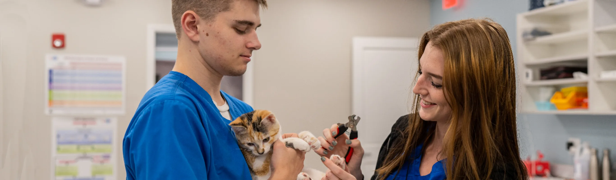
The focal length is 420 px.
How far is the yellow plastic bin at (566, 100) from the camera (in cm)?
284.6
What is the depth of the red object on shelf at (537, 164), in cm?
322.9
